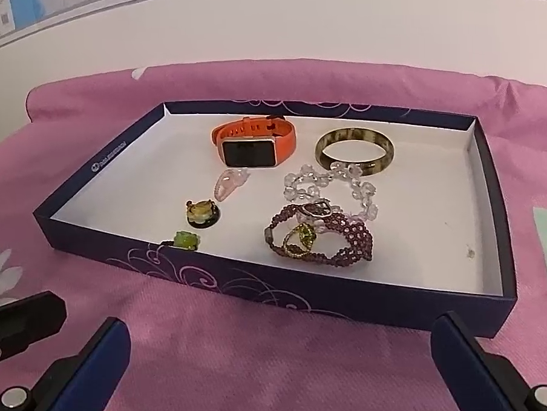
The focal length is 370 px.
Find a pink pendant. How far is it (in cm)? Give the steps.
Position in the image: (230, 182)
Opposite edges: (213, 194), (244, 170)
Apparent size = sqrt((244 - 213)**2 + (194 - 170)**2) = 39 px
Actual size ~ 3.0 cm
Distance from the camera = focal length * actual size / apparent size = 370 * 3.0 / 39 = 28.5 cm
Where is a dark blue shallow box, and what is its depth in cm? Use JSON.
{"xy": [276, 288], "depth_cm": 17.6}
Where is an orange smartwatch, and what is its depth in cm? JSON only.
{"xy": [253, 143], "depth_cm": 27.6}
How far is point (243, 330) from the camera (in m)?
0.18
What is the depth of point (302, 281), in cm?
16.5
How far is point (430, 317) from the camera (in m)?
0.15
